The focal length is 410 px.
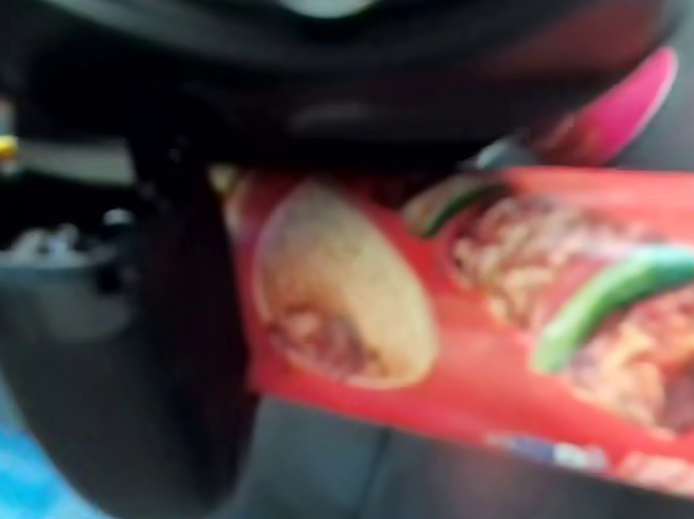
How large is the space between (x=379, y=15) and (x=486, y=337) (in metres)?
0.064

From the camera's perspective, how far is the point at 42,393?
7.4 centimetres

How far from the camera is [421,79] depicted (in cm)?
4.9

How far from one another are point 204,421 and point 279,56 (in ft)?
0.218

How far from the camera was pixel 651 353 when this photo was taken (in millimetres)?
77

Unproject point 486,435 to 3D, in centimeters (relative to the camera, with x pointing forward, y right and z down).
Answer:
(9.0, 3.1, 3.9)

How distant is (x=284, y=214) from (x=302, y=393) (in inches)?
1.67

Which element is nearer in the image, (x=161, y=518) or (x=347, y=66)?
(x=347, y=66)

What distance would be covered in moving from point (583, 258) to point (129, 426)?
0.091m

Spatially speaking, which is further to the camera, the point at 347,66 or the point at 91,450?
the point at 91,450

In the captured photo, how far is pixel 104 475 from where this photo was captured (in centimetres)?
8.1

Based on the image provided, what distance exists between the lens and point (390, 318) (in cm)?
8.8

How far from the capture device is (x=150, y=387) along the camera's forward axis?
2.78 inches

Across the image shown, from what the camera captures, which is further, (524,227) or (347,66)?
(524,227)

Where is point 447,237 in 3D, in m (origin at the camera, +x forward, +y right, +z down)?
(0.084, 0.021, -0.005)

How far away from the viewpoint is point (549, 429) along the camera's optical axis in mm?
85

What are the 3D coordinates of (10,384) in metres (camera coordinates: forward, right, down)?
(0.074, -0.060, 0.022)

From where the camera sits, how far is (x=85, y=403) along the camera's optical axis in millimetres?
74

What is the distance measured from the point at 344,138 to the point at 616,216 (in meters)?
0.056

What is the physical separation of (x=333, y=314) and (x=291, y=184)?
0.030 meters

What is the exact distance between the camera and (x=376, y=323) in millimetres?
89
